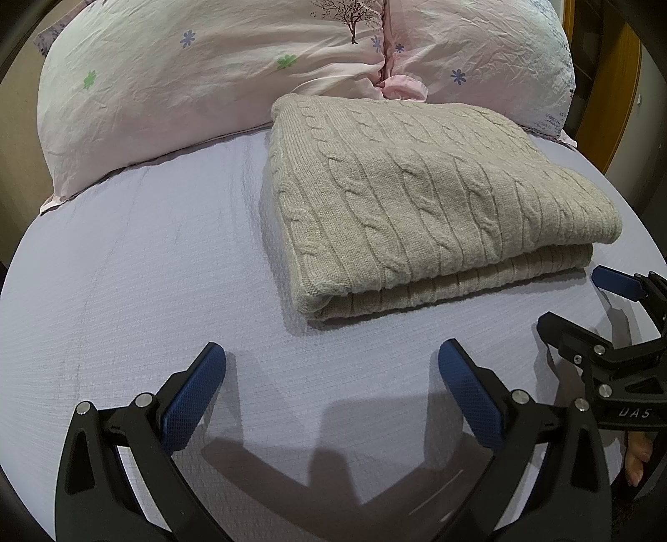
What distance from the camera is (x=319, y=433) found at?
3.97 inches

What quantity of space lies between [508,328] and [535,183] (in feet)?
0.313

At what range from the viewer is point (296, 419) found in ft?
0.344

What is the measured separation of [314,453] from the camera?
9.5cm

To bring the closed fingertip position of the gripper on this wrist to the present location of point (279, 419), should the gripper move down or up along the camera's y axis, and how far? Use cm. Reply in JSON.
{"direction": "down", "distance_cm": 3.5}

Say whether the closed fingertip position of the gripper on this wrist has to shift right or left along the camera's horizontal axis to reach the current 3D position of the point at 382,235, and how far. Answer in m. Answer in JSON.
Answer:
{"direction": "right", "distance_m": 0.023}

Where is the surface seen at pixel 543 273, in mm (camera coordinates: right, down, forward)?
(165, 3, 151)

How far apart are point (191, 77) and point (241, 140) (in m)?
0.103

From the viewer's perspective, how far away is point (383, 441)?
0.098 meters

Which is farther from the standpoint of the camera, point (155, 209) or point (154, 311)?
point (155, 209)

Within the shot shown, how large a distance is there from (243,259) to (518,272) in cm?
18.0

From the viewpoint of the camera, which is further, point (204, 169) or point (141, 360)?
point (204, 169)

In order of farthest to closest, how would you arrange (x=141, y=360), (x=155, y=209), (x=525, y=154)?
1. (x=155, y=209)
2. (x=525, y=154)
3. (x=141, y=360)

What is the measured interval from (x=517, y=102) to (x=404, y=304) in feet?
1.402

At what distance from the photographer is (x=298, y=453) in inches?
3.74

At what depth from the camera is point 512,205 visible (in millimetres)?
118

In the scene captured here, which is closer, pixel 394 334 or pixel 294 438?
pixel 294 438

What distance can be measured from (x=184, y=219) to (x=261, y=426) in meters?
0.160

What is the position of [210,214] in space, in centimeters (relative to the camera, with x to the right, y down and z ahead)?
(-9.3, -4.2, 17.9)

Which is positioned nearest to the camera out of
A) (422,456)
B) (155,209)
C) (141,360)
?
(422,456)

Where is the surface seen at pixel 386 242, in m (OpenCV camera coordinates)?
(0.025, -0.013, 0.117)

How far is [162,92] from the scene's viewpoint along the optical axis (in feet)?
0.610

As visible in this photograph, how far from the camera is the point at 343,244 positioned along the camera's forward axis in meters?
0.115

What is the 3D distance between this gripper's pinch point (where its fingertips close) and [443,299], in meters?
0.069

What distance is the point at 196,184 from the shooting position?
0.202 m

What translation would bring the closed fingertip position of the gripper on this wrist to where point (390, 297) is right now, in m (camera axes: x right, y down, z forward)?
(0.031, -0.021, 0.001)

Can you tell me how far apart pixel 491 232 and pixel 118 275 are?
10.05 inches
